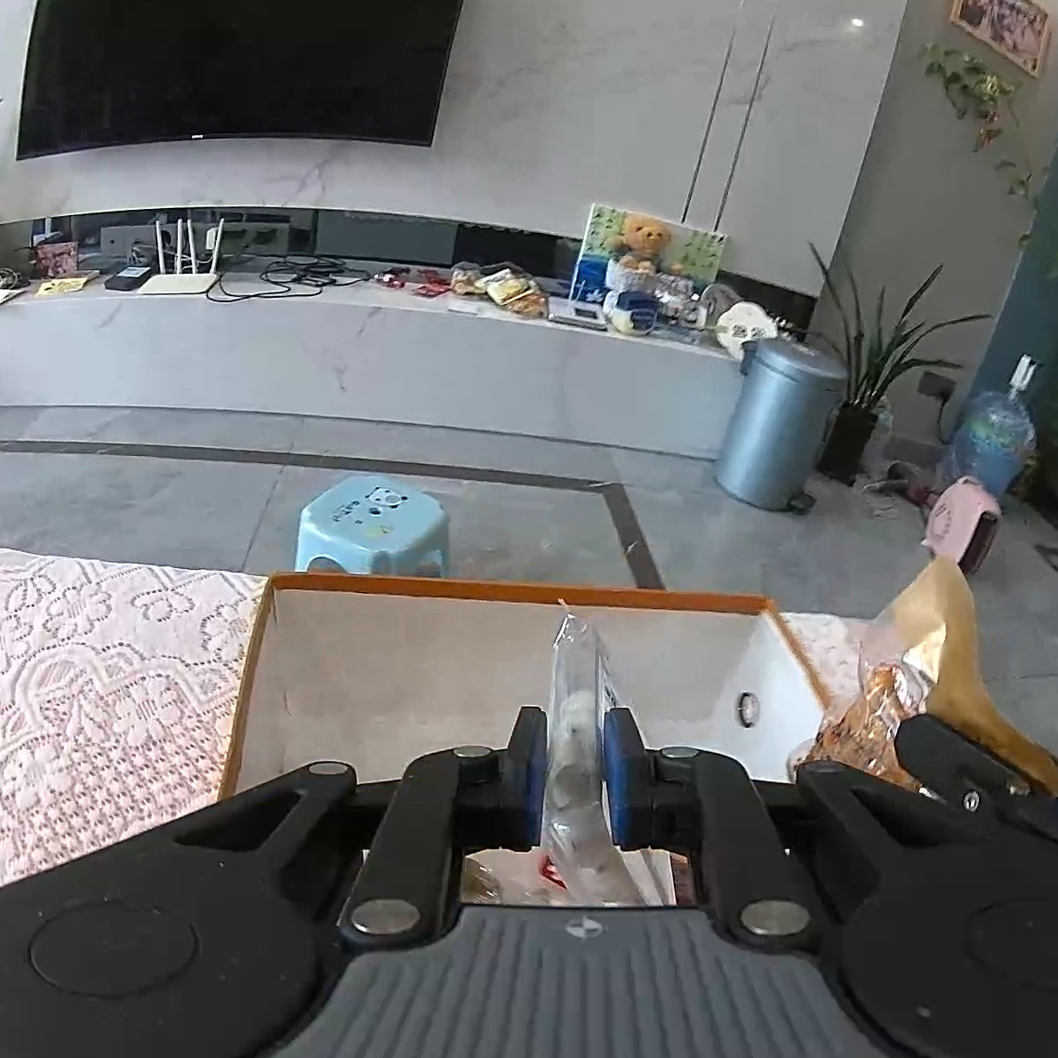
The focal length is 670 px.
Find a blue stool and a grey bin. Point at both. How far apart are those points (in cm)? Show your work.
Blue stool: at (369, 524), depth ≈ 101.0 cm
Grey bin: at (794, 388), depth ≈ 150.1 cm
Offset in the image plane ≈ 91.8 cm
Depth offset = 150.1 − 101.0 = 49.1 cm
Distance = √(offset in the image plane² + depth offset²) = √(91.8² + 49.1²) = 104.1 cm
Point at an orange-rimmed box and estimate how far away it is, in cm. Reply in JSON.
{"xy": [374, 672], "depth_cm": 37.4}
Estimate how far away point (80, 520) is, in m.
1.08
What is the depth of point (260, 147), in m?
1.30
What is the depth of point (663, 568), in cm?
137.5
